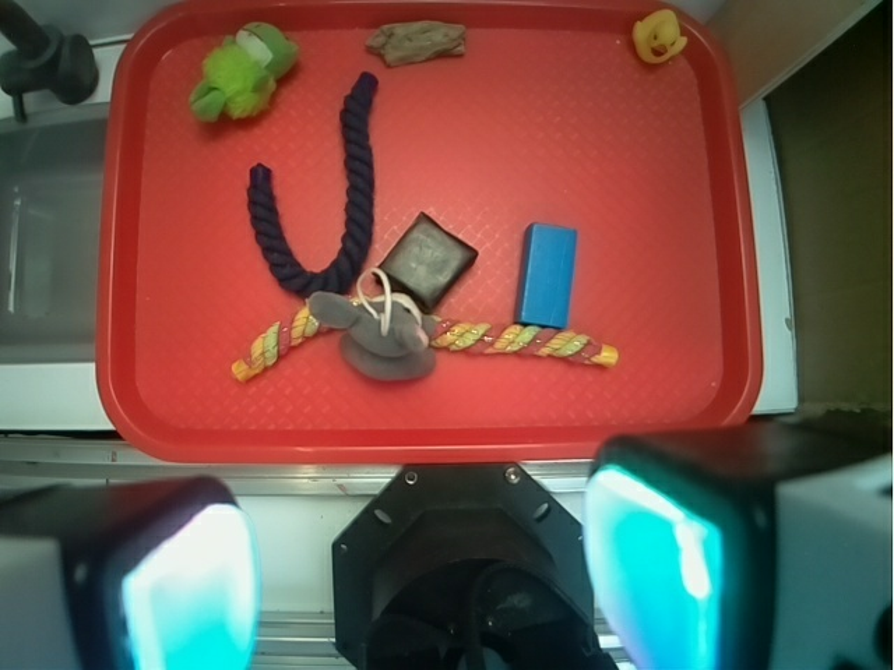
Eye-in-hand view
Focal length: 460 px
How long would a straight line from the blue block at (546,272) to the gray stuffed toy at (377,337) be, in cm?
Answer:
10.8 cm
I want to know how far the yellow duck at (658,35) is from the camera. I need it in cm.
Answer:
27.5 cm
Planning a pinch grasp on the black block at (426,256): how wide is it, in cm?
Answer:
4.1 cm
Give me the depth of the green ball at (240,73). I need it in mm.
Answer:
264 mm
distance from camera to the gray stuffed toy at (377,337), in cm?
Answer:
24.0 cm
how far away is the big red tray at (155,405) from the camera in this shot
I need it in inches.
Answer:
11.1 in
